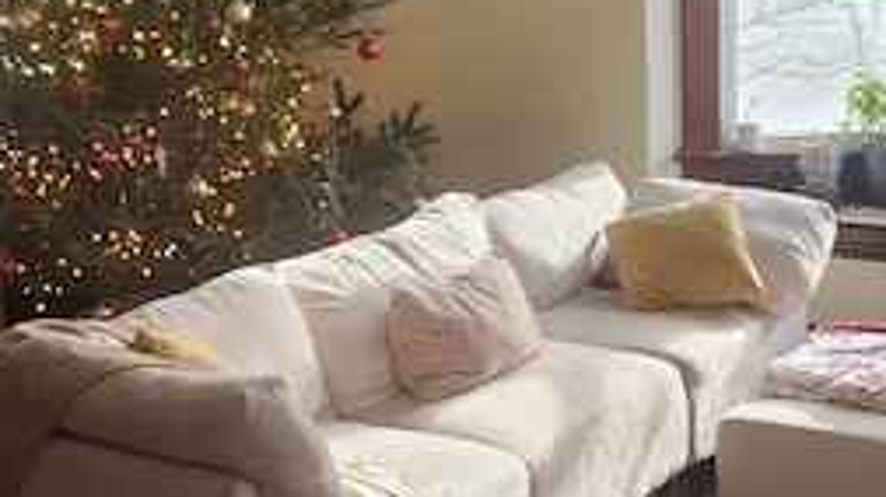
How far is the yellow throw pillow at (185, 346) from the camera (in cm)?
297.6
